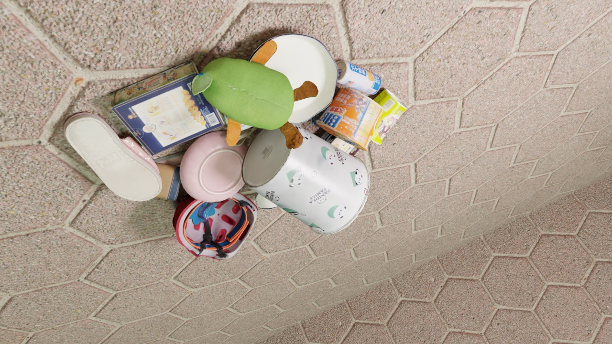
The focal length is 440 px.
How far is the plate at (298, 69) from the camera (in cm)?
94.6
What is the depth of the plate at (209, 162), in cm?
109.5
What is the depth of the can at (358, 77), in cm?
106.9
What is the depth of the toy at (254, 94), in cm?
87.8
